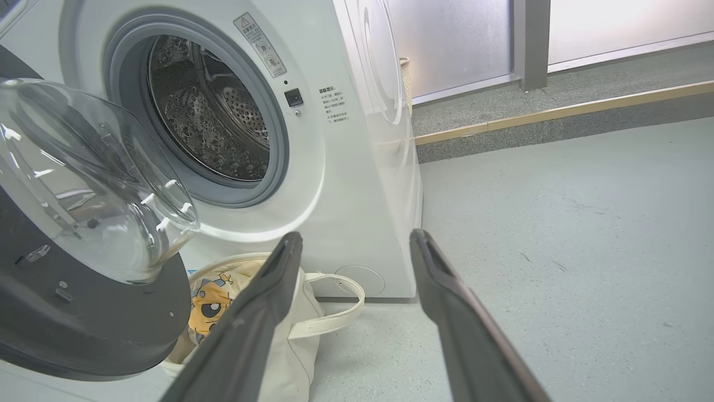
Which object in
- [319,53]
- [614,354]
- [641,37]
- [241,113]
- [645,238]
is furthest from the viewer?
[641,37]

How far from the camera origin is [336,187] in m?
0.450

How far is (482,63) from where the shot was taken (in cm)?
123.0

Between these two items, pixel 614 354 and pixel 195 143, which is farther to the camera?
pixel 195 143

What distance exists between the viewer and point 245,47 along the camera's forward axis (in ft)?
1.194

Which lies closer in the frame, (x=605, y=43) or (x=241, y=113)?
(x=241, y=113)

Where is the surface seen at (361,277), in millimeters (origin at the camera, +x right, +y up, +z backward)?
(17, -161, -575)

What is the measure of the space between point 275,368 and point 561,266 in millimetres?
602

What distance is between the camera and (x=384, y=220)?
469 mm

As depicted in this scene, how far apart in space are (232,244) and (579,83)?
131.9 centimetres

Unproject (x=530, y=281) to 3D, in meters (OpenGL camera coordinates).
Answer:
(0.376, -0.171, -0.573)

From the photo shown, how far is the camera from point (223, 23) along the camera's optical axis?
0.351m

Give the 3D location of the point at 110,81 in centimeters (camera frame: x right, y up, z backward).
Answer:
(-40.5, 19.8, -44.2)

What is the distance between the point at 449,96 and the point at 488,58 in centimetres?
22.9

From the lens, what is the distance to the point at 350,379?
51.3 centimetres

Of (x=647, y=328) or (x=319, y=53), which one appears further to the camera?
(x=647, y=328)

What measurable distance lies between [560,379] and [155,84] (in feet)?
2.935

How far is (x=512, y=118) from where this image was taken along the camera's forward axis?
96.2 cm

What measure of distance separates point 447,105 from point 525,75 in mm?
322

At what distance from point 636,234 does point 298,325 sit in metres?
0.743

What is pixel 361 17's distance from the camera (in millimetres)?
378

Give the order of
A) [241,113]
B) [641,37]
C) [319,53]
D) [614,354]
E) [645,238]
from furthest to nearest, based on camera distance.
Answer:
[641,37] → [241,113] → [645,238] → [614,354] → [319,53]

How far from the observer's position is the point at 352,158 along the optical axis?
16.17 inches
